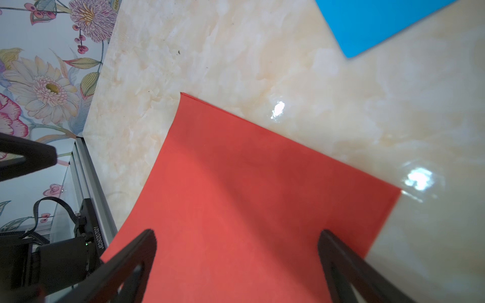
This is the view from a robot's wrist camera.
* **the blue paper at pixel (362, 22) lateral side:** Right.
* **tool-frame up/down offset to the blue paper at pixel (362, 22):** Up by 10.4 cm.
* **gripper advance to level with the red paper at pixel (241, 196):** 3.7 cm.
* **the blue paper at pixel (362, 22) observed depth:** 9.8 cm.
* **TCP lateral offset to the red paper at pixel (241, 196):** Right by 0.2 cm.
